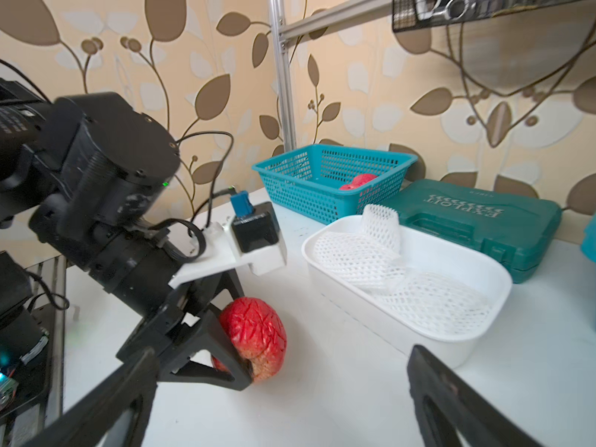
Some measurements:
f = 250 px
1. At what distance from the camera does the green case appear in mm?
386mm
2. Looking at the bare red apple seen at 251,323, how wide is it in mm?
45mm
3. Compute the depth of the bare red apple seen at 251,323 in camera coordinates. (Unit: mm)
218mm
